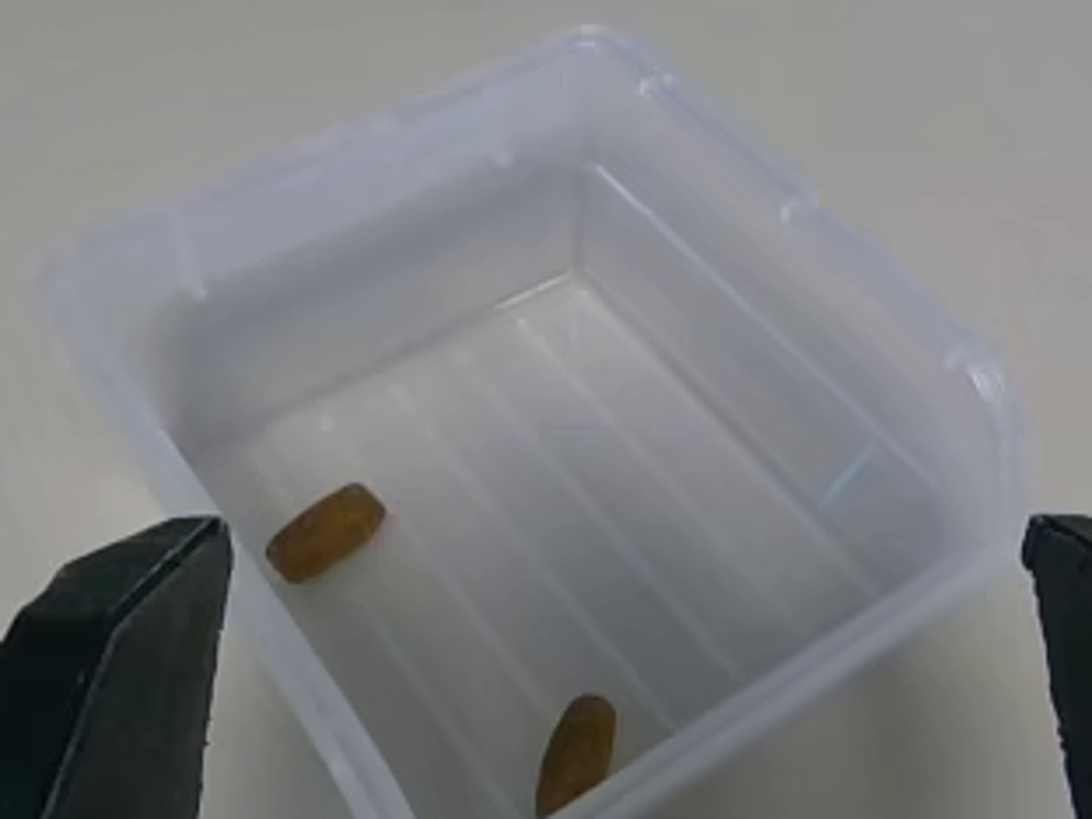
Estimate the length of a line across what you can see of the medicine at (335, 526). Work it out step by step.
Real size ≈ 1.6 cm
Edges: (277, 570), (375, 497)
Apparent size = sqrt((375 - 277)^2 + (570 - 497)^2) = 122 px
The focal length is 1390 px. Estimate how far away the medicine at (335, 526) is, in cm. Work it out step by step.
Distance = focal length * real size / apparent size = 1390 * 1.6 / 122 = 18.2 cm
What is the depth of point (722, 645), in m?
0.185
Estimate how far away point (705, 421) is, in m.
0.208
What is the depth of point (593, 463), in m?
0.202
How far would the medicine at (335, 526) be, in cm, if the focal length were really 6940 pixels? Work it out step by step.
Distance = focal length * real size / apparent size = 6940 * 1.6 / 122 = 91.0 cm
